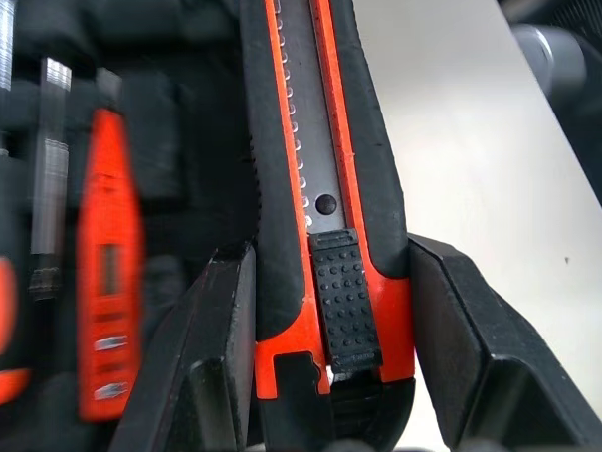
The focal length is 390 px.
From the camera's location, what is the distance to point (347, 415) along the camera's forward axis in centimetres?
9.1

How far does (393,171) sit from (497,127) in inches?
4.02

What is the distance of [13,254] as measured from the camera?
125 mm

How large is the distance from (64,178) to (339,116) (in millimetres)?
98

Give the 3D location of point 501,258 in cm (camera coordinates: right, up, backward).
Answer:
(8.0, -1.3, -15.8)

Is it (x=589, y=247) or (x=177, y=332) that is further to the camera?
(x=589, y=247)

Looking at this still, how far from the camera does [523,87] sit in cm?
18.6

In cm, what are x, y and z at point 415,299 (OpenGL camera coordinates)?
(2.6, -1.7, -9.2)

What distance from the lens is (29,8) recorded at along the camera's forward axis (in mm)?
152

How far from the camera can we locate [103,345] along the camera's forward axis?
11.8cm

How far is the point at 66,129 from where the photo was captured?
14.0 centimetres

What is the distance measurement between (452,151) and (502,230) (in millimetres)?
39

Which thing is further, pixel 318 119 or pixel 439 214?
pixel 439 214

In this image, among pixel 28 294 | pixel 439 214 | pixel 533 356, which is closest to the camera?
pixel 533 356

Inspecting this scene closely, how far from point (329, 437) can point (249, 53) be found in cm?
10.4

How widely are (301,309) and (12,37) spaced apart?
15.4 centimetres

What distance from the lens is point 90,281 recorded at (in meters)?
0.124

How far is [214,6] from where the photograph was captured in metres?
0.164

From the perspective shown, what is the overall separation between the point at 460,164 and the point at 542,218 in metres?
0.041

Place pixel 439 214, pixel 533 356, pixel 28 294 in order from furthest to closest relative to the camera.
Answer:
pixel 439 214
pixel 28 294
pixel 533 356

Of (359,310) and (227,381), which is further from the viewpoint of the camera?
(359,310)

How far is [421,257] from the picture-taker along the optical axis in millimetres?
88

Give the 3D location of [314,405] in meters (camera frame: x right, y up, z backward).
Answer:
(0.003, -0.040, -0.088)
